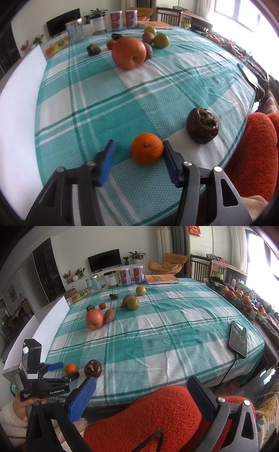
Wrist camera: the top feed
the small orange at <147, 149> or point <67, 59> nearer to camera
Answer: the small orange at <147, 149>
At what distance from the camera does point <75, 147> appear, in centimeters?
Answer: 11.9 centimeters
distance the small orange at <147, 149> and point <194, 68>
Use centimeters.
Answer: 22.9 centimeters
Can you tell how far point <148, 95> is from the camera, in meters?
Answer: 0.166 meters
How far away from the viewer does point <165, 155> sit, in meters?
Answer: 0.102 meters
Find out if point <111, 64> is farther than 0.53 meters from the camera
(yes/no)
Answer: no
